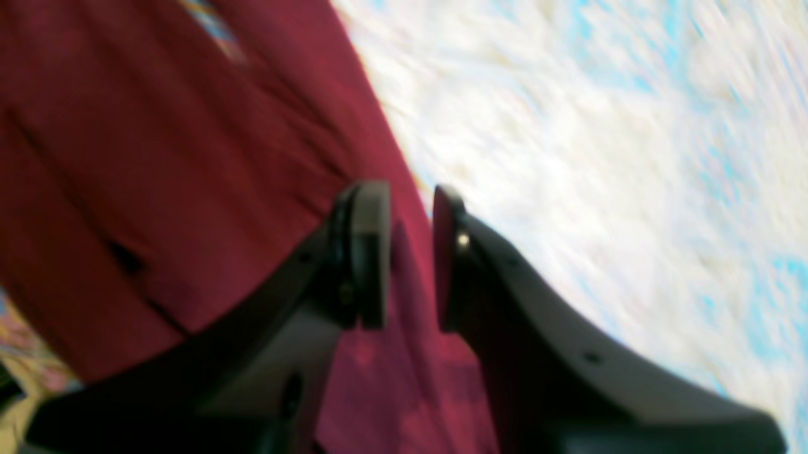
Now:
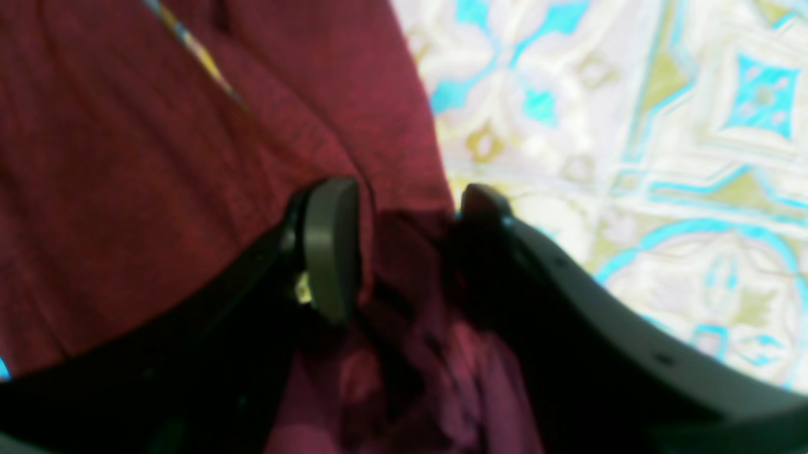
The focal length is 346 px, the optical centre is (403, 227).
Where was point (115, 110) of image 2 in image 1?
out of view
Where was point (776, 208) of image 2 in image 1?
[528, 64]
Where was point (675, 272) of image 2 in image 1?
[480, 103]
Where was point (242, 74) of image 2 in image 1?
out of view
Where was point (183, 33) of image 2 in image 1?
out of view
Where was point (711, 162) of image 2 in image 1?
[492, 37]
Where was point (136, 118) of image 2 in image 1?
out of view
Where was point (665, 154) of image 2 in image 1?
[466, 31]
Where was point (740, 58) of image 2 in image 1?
out of view
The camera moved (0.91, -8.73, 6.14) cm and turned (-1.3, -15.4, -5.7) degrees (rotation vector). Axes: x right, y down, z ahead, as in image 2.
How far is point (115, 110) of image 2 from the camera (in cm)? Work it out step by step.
Match in image 1: out of view, so can't triangulate
Depth ≈ 12.2 cm
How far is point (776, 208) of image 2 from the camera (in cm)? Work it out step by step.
Match in image 1: (528, 64)
Lens distortion: small
With the camera's turn undone = (528, 64) rotated by (1.3, 15.4, 5.7) degrees = (670, 48)
Shift in y = 48 - 208 = -160 px
Pixels from centre = 48 - 227 = -179 px
Depth = (focal length * move down - pixels from centre * move ahead) / shift = (346 * (-8.73) - (-179) * 6.14) / (-160) = (-3020.58 - (-1099.06)) / (-160) = -1921.52 / (-160) = 12.0 cm
